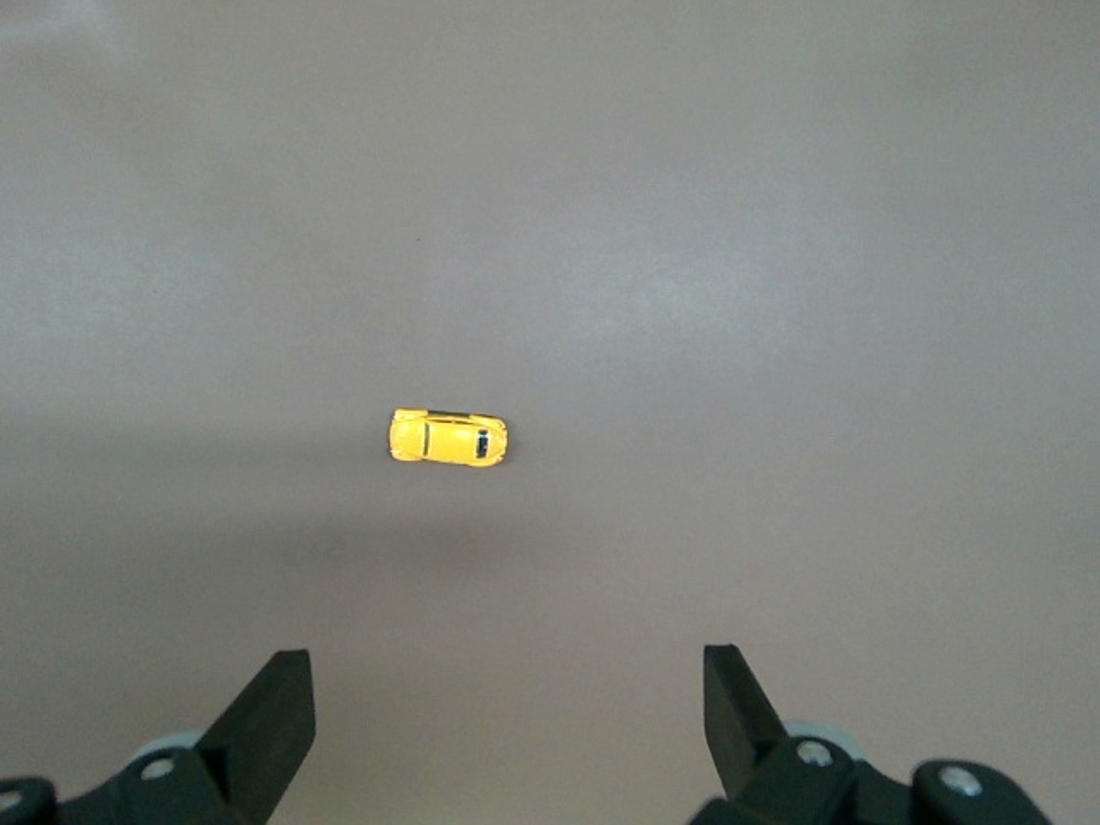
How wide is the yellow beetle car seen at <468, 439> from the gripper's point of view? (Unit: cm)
4.4 centimetres.
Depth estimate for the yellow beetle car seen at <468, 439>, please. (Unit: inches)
23.1 inches.
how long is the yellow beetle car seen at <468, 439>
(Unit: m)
0.104 metres.
